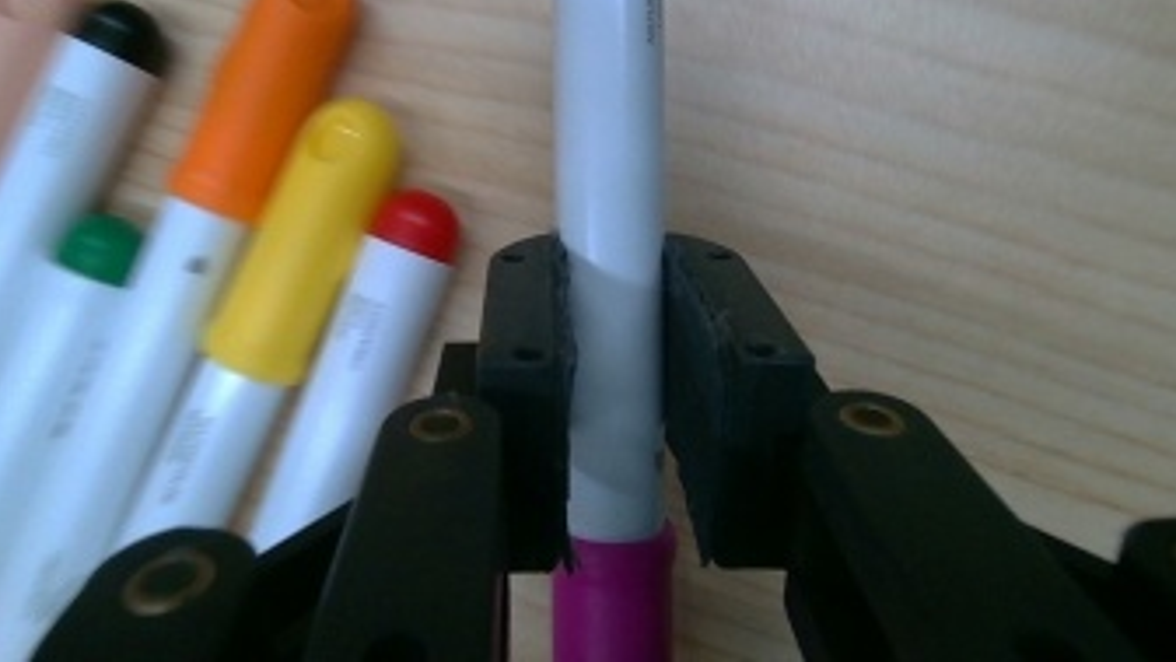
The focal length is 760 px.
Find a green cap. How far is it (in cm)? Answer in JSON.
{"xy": [99, 246], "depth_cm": 12.6}
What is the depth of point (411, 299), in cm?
12.0
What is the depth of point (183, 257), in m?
0.12
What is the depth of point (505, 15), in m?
0.14
